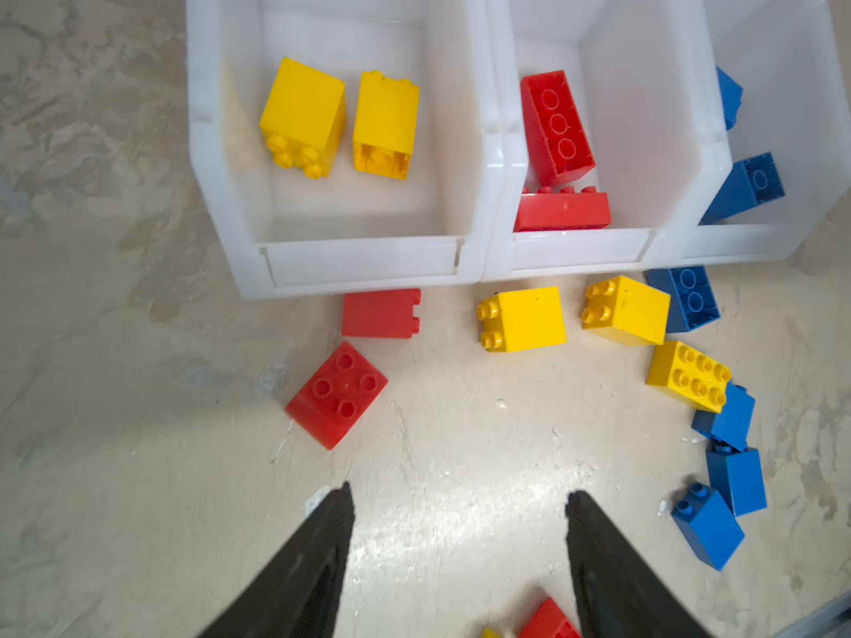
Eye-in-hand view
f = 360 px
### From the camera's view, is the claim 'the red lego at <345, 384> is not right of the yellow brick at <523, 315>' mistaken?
No.

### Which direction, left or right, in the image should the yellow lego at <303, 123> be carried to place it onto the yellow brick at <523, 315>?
Right.

